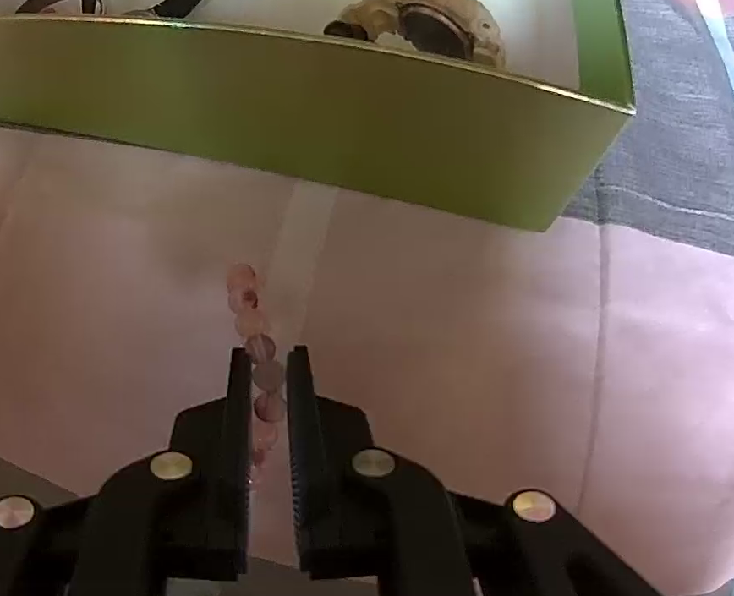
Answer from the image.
> Which is farther from the spot the photo was taken from, the surface at (164, 56) or the surface at (88, 283)?
The surface at (88, 283).
> Find the bedsheet and give the pixel. Write none for anything that's not in the picture.
(449, 291)
